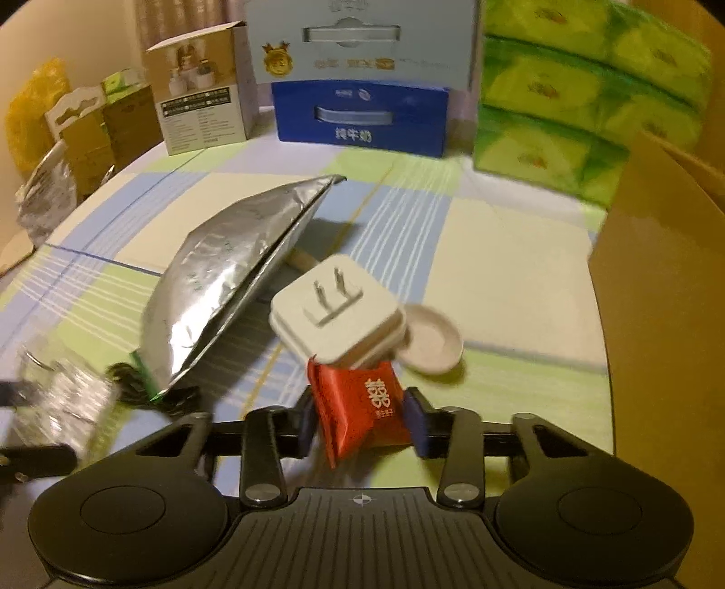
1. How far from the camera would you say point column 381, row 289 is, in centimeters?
18.0 cm
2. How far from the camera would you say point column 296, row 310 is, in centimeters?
17.8 cm
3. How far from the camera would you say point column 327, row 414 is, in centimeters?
13.6 cm
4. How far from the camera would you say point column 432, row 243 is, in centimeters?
25.9 cm
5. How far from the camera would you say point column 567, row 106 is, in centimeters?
24.7 cm
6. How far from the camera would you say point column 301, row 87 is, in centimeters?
34.3 cm
